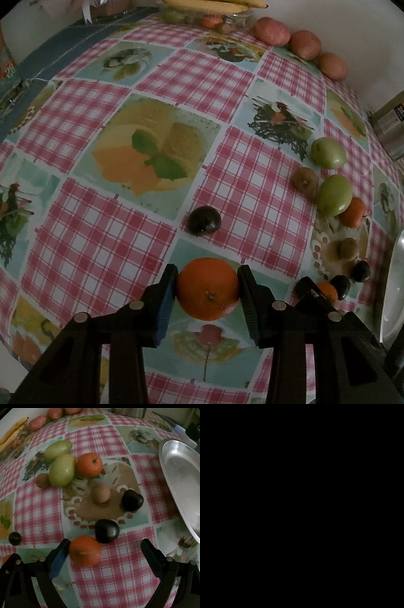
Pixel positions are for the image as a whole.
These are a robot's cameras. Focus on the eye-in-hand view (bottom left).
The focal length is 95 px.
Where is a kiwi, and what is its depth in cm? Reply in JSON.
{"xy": [100, 492], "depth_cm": 10.7}
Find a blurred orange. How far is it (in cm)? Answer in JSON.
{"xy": [84, 551], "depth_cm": 8.6}
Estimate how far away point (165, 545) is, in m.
0.113
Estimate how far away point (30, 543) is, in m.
0.116
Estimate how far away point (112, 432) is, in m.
0.154
